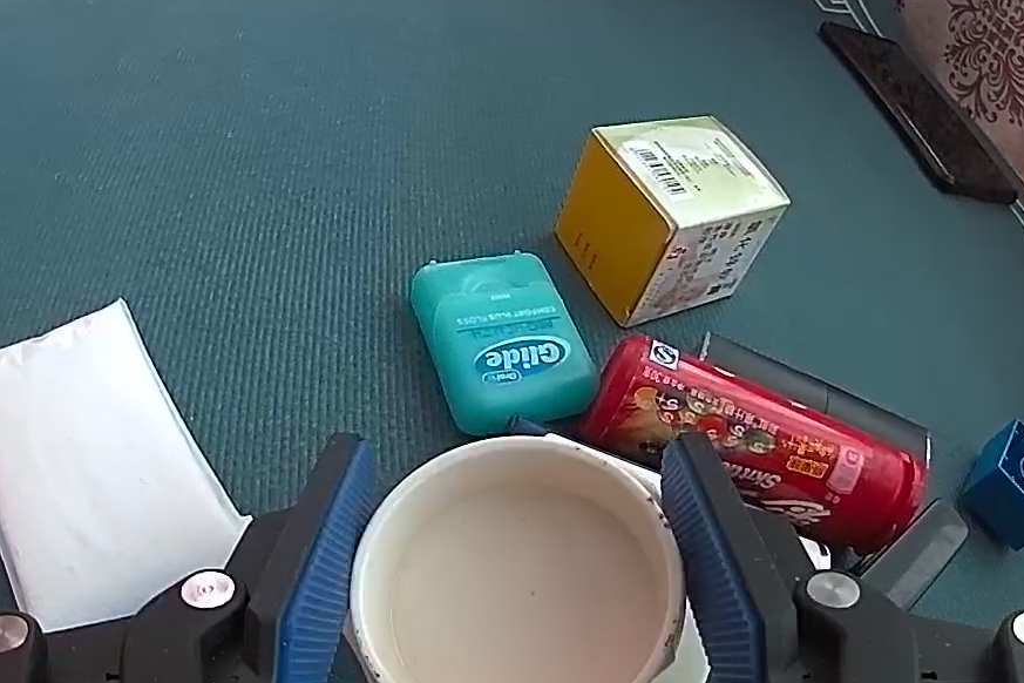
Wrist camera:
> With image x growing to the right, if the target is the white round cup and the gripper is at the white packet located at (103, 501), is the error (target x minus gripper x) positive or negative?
positive
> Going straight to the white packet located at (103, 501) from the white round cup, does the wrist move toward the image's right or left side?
left
